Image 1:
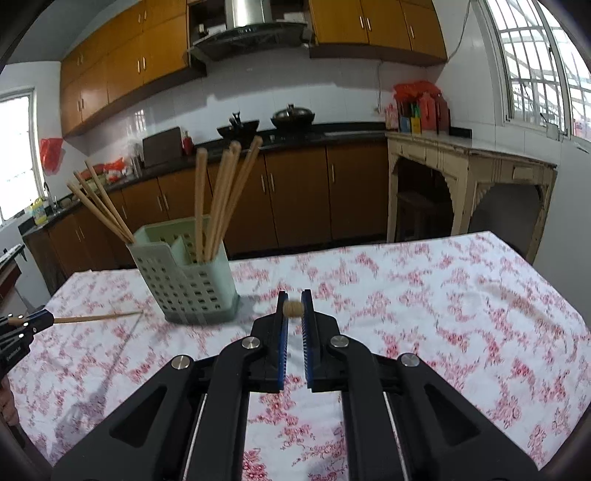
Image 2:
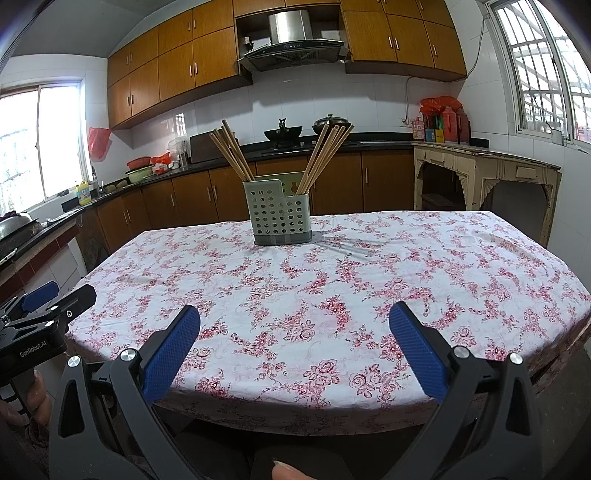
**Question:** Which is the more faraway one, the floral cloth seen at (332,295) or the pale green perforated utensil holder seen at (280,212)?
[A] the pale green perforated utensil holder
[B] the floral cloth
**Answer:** A

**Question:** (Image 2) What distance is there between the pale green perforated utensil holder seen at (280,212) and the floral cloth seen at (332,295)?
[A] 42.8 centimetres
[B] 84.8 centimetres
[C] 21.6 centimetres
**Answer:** C

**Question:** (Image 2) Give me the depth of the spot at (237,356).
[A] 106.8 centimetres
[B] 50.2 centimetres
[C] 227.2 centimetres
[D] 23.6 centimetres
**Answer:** D

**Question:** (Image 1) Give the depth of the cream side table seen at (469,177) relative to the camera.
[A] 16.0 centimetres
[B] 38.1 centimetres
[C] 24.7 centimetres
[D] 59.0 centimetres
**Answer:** D

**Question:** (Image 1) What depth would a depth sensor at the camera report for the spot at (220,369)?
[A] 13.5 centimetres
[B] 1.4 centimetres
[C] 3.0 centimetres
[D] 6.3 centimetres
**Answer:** D

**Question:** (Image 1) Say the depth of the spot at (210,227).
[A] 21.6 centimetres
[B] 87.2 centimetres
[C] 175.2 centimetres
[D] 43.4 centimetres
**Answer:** A

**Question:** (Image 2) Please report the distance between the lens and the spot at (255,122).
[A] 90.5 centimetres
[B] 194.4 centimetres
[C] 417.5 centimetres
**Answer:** B

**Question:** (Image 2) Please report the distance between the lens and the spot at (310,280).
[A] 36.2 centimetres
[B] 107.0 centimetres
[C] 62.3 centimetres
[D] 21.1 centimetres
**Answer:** A

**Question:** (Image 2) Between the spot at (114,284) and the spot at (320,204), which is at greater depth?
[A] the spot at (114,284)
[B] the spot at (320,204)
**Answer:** B

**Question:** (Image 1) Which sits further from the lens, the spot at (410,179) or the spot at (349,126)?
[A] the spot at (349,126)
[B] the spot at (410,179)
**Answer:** A

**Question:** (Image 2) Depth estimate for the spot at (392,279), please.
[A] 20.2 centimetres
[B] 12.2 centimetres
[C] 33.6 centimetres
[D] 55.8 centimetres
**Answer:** C

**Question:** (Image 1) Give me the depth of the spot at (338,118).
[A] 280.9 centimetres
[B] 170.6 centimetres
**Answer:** B

